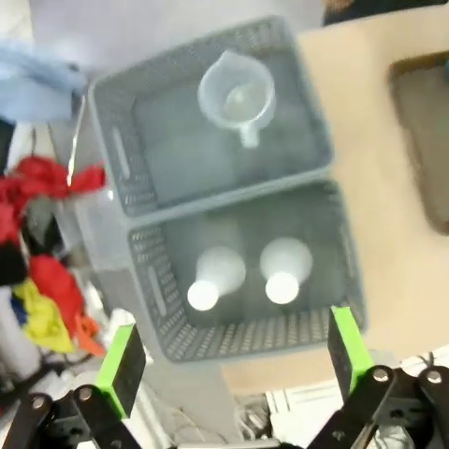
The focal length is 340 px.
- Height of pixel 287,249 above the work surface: 4.8cm
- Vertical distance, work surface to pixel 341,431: 48.2cm
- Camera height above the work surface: 55.2cm
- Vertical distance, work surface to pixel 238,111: 1.8cm
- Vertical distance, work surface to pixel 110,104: 8.8cm
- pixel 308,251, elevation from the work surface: 1.9cm
